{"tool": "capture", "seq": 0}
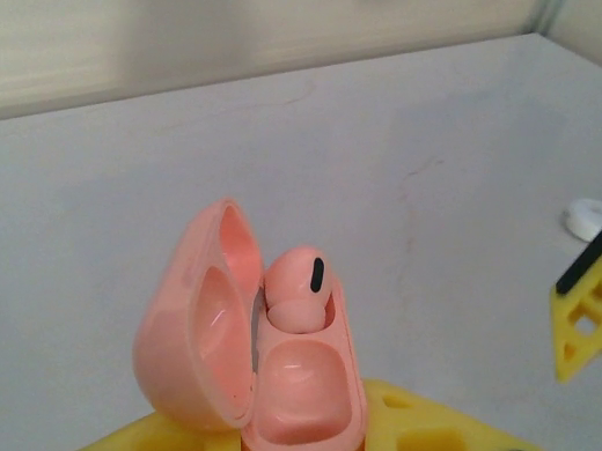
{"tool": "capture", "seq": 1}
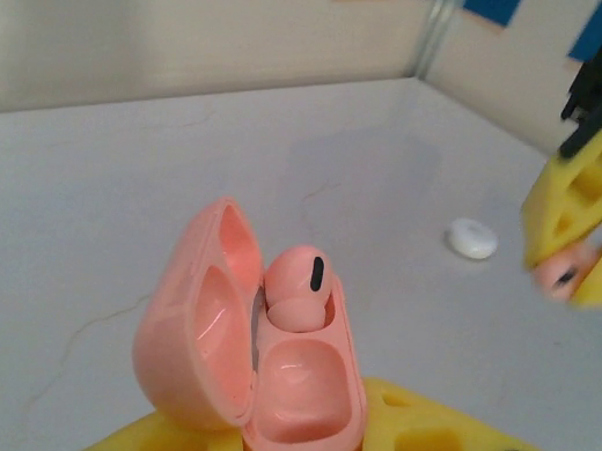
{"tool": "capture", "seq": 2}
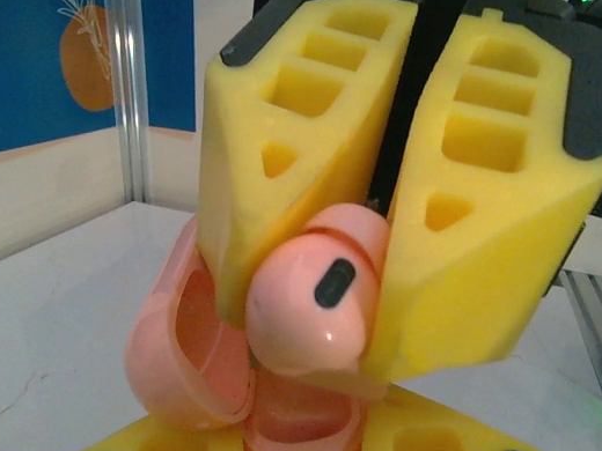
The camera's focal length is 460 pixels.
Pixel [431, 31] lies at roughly 10.1 cm from the camera.
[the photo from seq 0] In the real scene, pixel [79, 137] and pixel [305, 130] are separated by 22.6 cm, point to point.
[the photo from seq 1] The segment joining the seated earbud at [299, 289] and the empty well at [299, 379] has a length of 2.0 cm.
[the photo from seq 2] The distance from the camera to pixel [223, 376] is 7.3 cm.
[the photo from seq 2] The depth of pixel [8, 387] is 38.0 cm.
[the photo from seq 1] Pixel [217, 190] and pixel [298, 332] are 36.3 cm apart.
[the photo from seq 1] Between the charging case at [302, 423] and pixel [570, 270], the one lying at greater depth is pixel [570, 270].
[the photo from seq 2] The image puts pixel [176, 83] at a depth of 78.0 cm.
